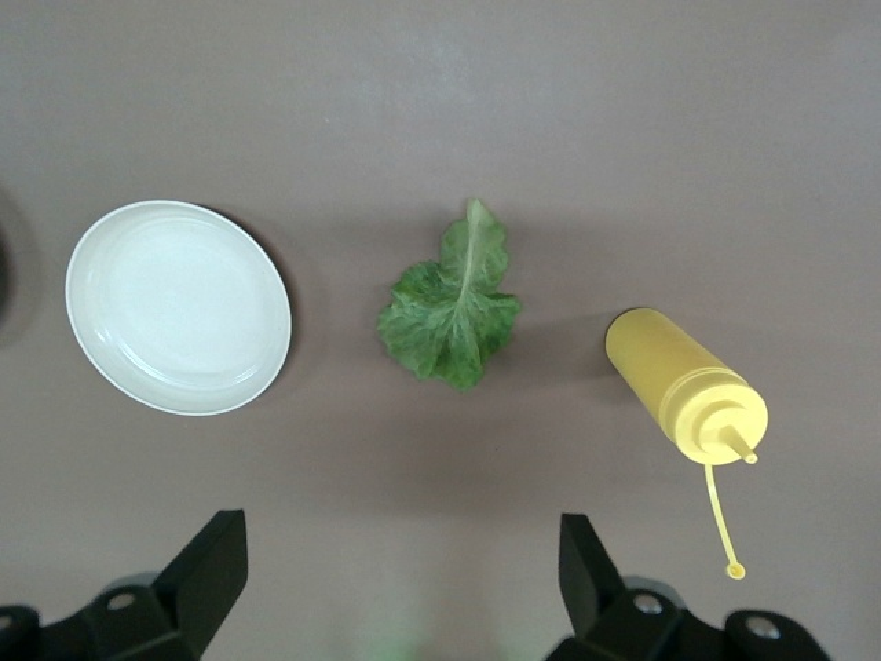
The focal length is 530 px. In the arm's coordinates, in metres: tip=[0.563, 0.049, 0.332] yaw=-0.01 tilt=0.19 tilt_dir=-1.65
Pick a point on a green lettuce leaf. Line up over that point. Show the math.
Green lettuce leaf: pixel (450, 314)
Going straight down, the gripper lands at: (432, 289)
Gap right in the picture: about 0.017 m
Gap up in the picture: about -0.022 m
Picture right, in the arm's axes = (cos(yaw), sin(yaw)) = (cos(-0.01), sin(-0.01)) = (1.000, -0.010)
Picture up, in the arm's axes = (-sin(yaw), cos(yaw)) = (0.010, 1.000)
Move = gap right * picture right + gap up * picture up = 0.017 * (1.000, -0.010) + (-0.022) * (0.010, 1.000) = (0.017, -0.022) m
Goal = tip + move = (0.563, 0.049) + (0.017, -0.022) = (0.580, 0.027) m
Distance to move = sqrt(0.017^2 + (-0.022)^2) = 0.028 m
Already lined up (within 0.02 m)? 0.028 >= 0.02, so no
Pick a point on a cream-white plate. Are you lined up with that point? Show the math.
Cream-white plate: pixel (179, 307)
Going straight down, the gripper lands at: (432, 289)
Gap right in the picture: about -0.233 m
Gap up in the picture: about -0.015 m
Picture right, in the arm's axes = (cos(yaw), sin(yaw)) = (cos(-0.01), sin(-0.01)) = (1.000, -0.010)
Picture up, in the arm's axes = (-sin(yaw), cos(yaw)) = (0.010, 1.000)
Move = gap right * picture right + gap up * picture up = -0.233 * (1.000, -0.010) + (-0.015) * (0.010, 1.000) = (-0.233, -0.013) m
Goal = tip + move = (0.563, 0.049) + (-0.233, -0.013) = (0.330, 0.036) m
Distance to move = sqrt((-0.233)^2 + (-0.013)^2) = 0.233 m
Lined up (within 0.02 m)? 0.233 >= 0.02, so no
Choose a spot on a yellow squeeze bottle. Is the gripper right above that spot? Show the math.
Yellow squeeze bottle: pixel (682, 379)
Going straight down, the gripper lands at: (432, 289)
Gap right in the picture: about 0.170 m
Gap up in the picture: about -0.032 m
Picture right, in the arm's axes = (cos(yaw), sin(yaw)) = (cos(-0.01), sin(-0.01)) = (1.000, -0.010)
Picture up, in the arm's axes = (-sin(yaw), cos(yaw)) = (0.010, 1.000)
Move = gap right * picture right + gap up * picture up = 0.170 * (1.000, -0.010) + (-0.032) * (0.010, 1.000) = (0.170, -0.034) m
Goal = tip + move = (0.563, 0.049) + (0.170, -0.034) = (0.733, 0.015) m
Distance to move = sqrt(0.170^2 + (-0.034)^2) = 0.173 m
Lined up (within 0.02 m)? 0.173 >= 0.02, so no
